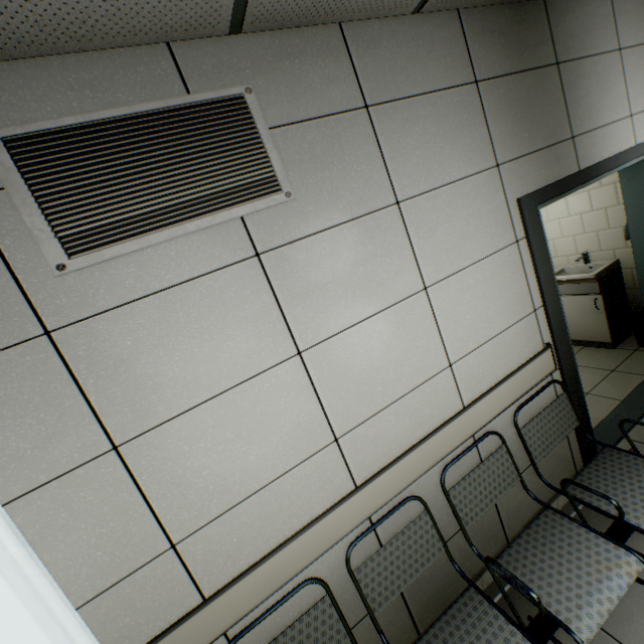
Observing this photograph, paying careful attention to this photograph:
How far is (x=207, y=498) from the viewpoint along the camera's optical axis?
138 centimetres

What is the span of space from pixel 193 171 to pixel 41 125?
19.1 inches

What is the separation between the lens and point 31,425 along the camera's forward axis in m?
1.13

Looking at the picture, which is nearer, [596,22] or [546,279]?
[546,279]

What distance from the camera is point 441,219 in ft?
6.00

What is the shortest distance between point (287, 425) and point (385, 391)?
56 cm

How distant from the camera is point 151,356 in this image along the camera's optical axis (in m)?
1.27

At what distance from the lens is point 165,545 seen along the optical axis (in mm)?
1318

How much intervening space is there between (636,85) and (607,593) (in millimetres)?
3537

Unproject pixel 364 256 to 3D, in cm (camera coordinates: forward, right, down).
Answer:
(164, 22, -34)

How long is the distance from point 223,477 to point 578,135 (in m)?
3.15

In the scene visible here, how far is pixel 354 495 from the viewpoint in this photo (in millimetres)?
1617

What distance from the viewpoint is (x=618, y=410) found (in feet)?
9.68

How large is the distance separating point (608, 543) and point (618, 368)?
265cm

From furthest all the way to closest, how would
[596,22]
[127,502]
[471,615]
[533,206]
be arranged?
[596,22] > [533,206] > [471,615] > [127,502]

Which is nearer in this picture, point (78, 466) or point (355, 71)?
point (78, 466)

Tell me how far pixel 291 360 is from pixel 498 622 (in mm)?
1561

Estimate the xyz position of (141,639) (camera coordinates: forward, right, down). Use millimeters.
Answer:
(1296, -727, 1278)

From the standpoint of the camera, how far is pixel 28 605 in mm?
970

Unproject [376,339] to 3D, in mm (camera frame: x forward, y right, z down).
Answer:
(1688, 288, 92)

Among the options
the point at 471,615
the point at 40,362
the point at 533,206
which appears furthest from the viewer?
the point at 533,206

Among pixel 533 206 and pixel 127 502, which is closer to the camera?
pixel 127 502

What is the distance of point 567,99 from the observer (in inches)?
88.0
